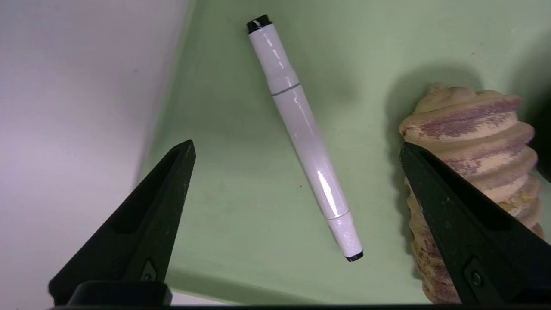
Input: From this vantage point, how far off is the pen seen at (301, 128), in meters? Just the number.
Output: 0.154
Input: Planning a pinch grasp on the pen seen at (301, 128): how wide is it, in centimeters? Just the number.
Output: 1.7
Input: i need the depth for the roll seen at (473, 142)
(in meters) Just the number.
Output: 0.133
